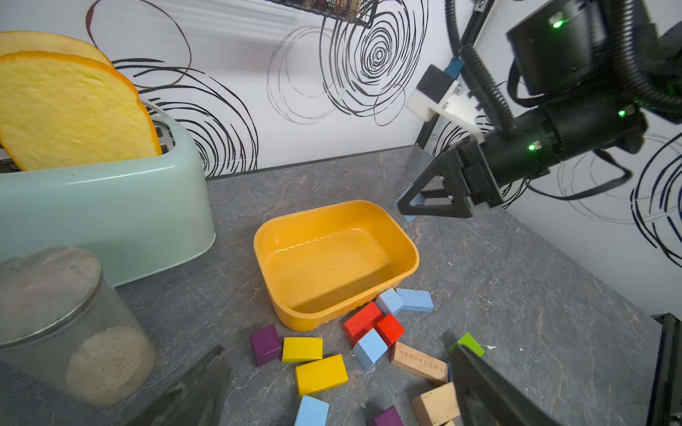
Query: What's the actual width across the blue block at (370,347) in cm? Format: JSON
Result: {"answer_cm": 3.9}
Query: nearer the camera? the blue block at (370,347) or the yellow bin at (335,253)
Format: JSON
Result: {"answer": "blue block"}
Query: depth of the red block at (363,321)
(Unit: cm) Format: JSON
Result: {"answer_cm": 34.2}
